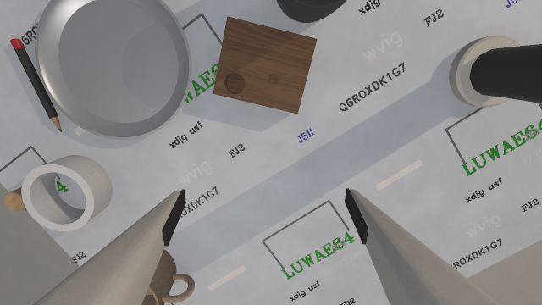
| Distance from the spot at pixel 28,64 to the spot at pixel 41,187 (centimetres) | 16.9 |
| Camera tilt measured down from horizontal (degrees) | 76 |
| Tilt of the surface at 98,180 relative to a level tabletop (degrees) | 90 |
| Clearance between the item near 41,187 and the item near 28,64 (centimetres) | 3.6 |
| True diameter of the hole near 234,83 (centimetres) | 2.6 |
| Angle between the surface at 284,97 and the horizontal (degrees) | 0 |
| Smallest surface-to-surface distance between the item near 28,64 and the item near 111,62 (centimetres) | 1.3 |
